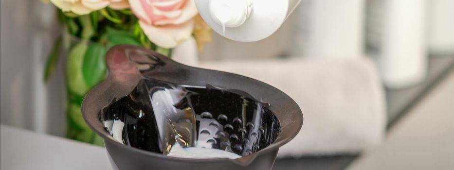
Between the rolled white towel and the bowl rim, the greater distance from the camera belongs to the rolled white towel.
